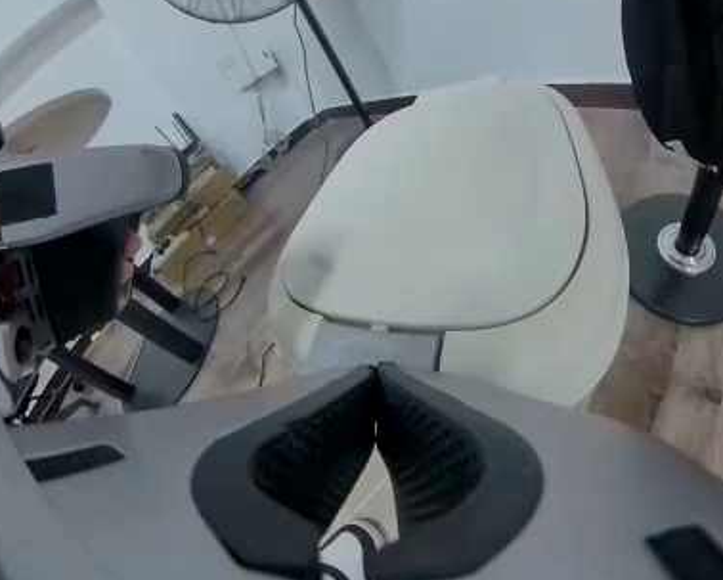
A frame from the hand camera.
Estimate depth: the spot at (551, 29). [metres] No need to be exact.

0.55 metres

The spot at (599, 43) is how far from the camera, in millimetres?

489 millimetres

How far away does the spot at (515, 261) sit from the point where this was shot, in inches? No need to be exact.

5 inches

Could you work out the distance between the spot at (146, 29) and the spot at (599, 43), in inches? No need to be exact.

83 inches

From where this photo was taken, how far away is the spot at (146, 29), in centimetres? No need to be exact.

98 centimetres

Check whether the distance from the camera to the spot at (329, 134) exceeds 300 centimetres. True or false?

false

